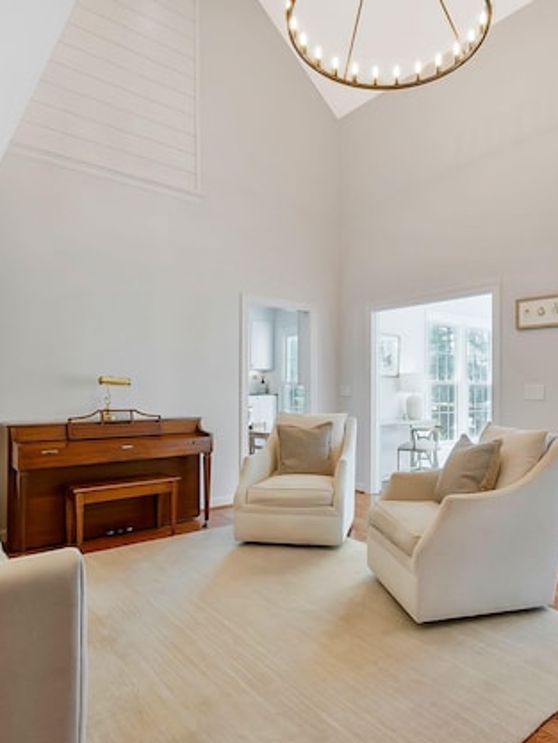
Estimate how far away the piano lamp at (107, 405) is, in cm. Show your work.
Endpoints: (114, 376), (114, 421)
Actual size ≈ 35.7 cm
Size in the image = 421 − 376 = 45 px
Focal length ≈ 500 px
Depth = focal length × actual size / size in the image = 500 × 35.7 / 45 = 396.7 cm
